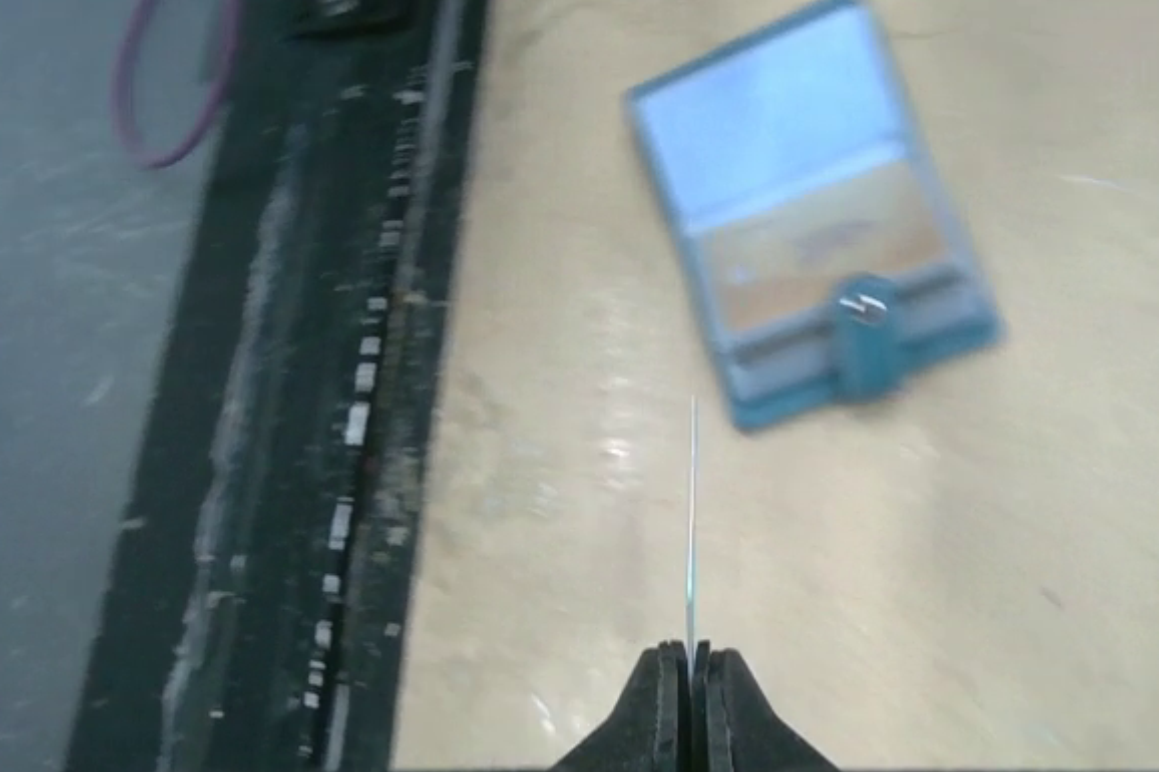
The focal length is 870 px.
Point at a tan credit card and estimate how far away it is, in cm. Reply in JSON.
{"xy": [859, 227], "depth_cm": 32.8}
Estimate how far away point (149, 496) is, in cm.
38.9
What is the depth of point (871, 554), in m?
0.312
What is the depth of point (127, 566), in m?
0.382
